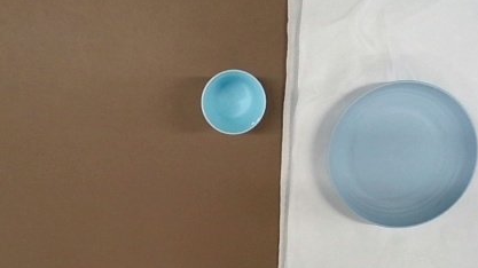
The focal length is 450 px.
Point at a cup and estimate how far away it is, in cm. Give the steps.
Position in the image: (233, 101)
Endpoints: (201, 102), (266, 102)
Apparent size = 266 - 201 = 65 px
True size ≈ 8.5 cm
Depth = focal length × true size / apparent size = 450 × 8.5 / 65 = 58.8 cm
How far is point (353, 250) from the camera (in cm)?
62.8
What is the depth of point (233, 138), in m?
0.615
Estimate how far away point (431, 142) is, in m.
0.595
